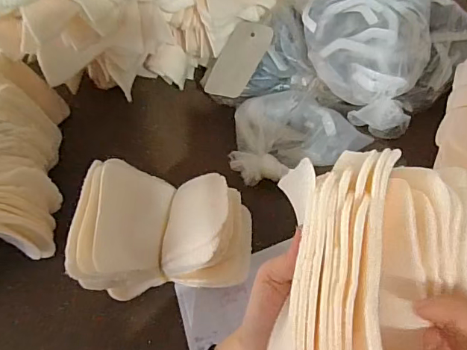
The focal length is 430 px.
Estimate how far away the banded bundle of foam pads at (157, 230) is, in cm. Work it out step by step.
Edge pixels: (68, 231), (251, 231)
Actual size ≈ 17.0 cm
Size in pixels = 251 − 68 = 183 px
Depth = focal length × actual size / size in pixels = 430 × 17.0 / 183 = 39.9 cm
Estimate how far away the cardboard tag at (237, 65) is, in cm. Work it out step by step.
Edge pixels: (259, 22), (216, 97)
Actual size ≈ 10.2 cm
Size in pixels = √((259 − 216)² + (97 − 22)²) = 86 px
Depth = focal length × actual size / size in pixels = 430 × 10.2 / 86 = 51.0 cm
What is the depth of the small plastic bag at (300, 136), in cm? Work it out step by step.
Edge pixels: (231, 168), (370, 136)
Actual size ≈ 15.8 cm
Size in pixels = √((370 − 231)² + (168 − 136)²) = 143 px
Depth = focal length × actual size / size in pixels = 430 × 15.8 / 143 = 47.5 cm
